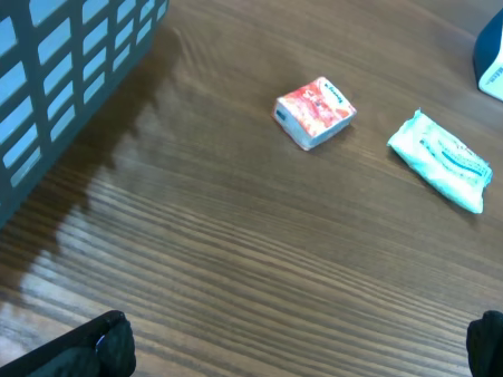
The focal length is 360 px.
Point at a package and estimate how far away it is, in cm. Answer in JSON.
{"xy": [435, 154], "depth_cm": 38.6}
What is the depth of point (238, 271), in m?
0.278
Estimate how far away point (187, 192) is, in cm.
29.4
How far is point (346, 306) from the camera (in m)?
0.298
